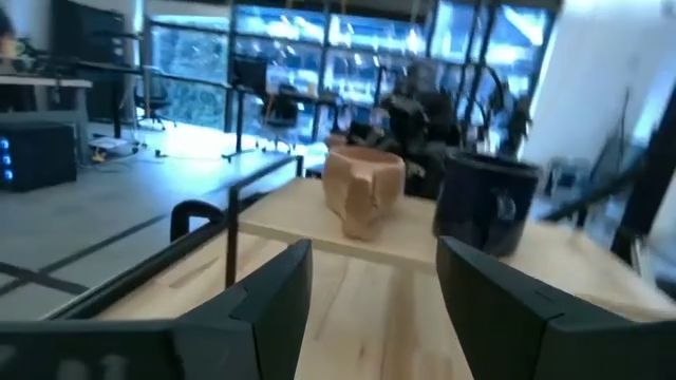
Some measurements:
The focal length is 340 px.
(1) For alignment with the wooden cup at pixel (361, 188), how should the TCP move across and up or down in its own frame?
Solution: It's 0.7 centimetres to the right and 4.4 centimetres down.
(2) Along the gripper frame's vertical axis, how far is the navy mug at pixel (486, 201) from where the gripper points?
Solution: The up/down move of the end effector in its own frame that lines it up with the navy mug at pixel (486, 201) is 5.5 centimetres down.
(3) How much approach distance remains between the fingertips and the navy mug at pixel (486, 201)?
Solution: Approximately 19.0 centimetres.
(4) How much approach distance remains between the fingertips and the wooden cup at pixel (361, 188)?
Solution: Approximately 19.1 centimetres.
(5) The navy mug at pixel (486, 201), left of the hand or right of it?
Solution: Easy: right.
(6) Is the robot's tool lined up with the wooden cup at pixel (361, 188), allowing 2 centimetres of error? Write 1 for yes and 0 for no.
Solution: 0
